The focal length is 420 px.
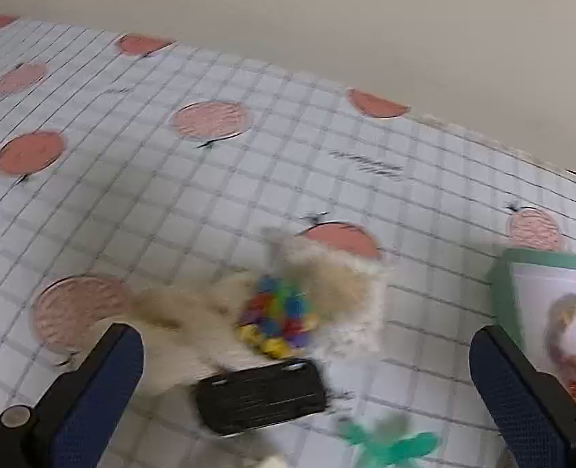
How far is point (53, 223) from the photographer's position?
295 millimetres

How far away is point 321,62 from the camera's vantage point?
0.48 meters

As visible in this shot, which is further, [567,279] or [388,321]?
[567,279]

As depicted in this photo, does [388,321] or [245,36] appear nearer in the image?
[388,321]

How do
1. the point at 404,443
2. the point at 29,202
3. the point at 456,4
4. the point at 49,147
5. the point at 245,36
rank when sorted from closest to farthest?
the point at 404,443 < the point at 29,202 < the point at 49,147 < the point at 456,4 < the point at 245,36

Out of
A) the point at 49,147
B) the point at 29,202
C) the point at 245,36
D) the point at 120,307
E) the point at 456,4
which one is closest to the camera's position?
the point at 120,307

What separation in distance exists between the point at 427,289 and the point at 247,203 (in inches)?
6.03

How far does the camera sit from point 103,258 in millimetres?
283

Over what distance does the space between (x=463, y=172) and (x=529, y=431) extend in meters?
0.35

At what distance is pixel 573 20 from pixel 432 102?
0.20 m

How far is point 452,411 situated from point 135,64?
45.9 centimetres

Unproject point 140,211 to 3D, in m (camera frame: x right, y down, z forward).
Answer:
(-0.114, -0.017, 0.312)

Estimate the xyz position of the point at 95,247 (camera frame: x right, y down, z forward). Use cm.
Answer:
(-14.2, 1.1, 28.7)

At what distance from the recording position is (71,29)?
1.556 ft

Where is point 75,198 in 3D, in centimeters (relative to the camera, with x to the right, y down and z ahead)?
(-17.3, -2.7, 31.2)

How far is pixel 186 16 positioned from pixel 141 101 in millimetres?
170

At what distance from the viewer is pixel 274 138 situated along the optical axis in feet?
1.24

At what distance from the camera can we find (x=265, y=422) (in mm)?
209

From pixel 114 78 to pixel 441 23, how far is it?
14.42 inches

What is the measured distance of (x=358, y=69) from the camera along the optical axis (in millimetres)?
471

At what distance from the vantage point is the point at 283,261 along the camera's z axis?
0.30 meters

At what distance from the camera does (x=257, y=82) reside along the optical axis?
1.406ft

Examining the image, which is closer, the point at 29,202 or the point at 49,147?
the point at 29,202
